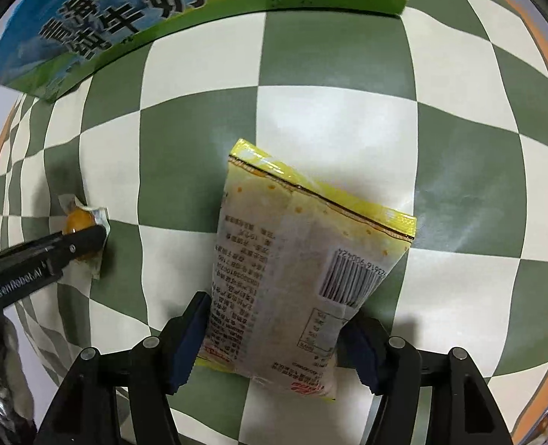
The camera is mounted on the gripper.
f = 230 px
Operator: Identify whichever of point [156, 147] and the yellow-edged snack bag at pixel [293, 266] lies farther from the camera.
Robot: point [156, 147]
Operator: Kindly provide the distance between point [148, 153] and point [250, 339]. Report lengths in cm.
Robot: 12.4 centimetres
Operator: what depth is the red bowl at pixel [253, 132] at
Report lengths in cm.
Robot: no red bowl in this image
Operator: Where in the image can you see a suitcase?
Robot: not in the image
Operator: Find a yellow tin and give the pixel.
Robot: no yellow tin in this image
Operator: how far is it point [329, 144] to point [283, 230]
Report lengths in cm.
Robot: 4.4 centimetres
